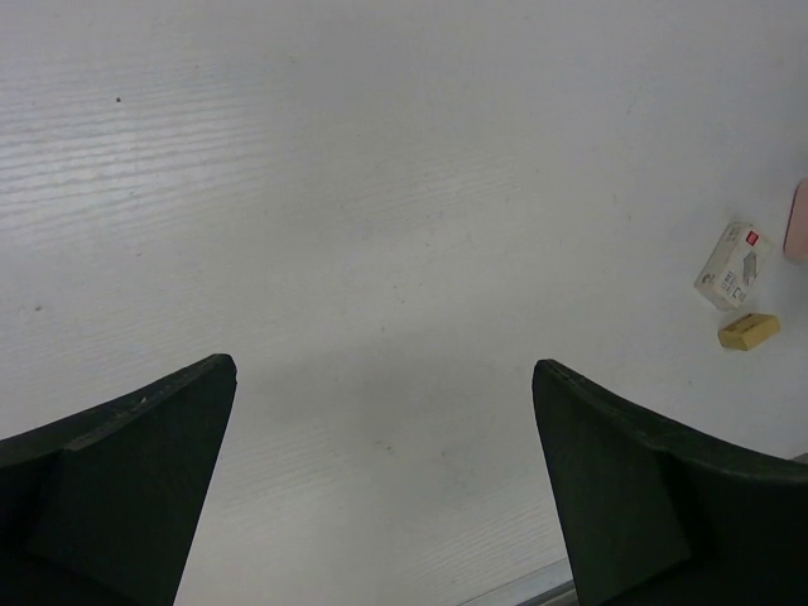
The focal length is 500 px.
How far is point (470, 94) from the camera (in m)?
0.289
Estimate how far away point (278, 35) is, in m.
0.258
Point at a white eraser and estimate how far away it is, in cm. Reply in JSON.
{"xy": [727, 277], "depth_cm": 33.6}
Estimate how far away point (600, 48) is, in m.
0.308
